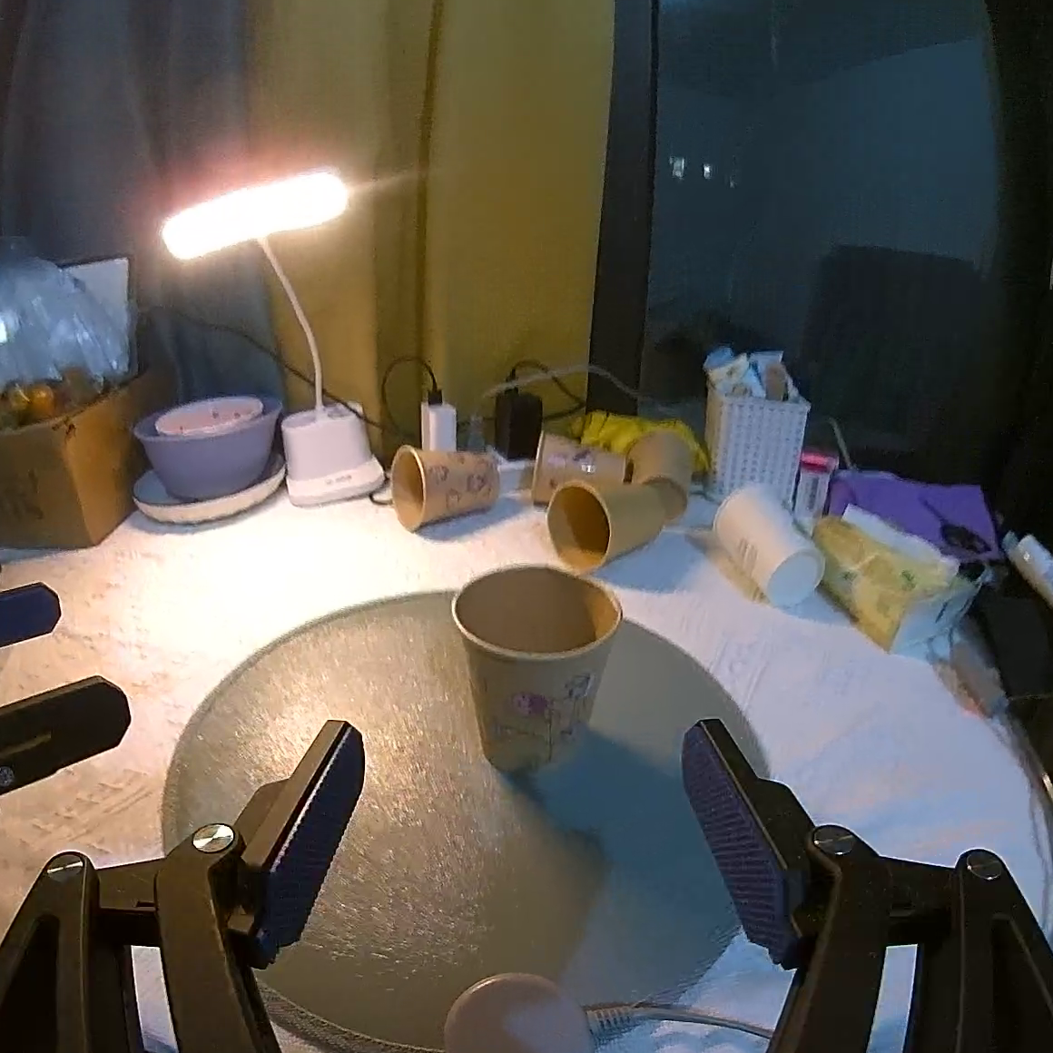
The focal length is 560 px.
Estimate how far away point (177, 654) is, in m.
0.32
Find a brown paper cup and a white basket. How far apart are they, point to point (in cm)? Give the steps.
Brown paper cup: pixel (535, 676), depth ≈ 21.7 cm
White basket: pixel (758, 430), depth ≈ 51.5 cm
Gap across the image ≈ 29.9 cm
Depth gap = 51.5 - 21.7 = 29.8 cm
Total distance = √(gap across the image² + depth gap²) = √(29.9² + 29.8²) = 42.2 cm
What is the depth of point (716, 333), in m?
0.69
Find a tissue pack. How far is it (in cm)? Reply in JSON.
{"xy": [883, 565], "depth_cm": 34.7}
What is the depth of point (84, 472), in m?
0.40
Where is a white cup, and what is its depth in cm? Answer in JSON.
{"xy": [765, 548], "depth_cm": 38.6}
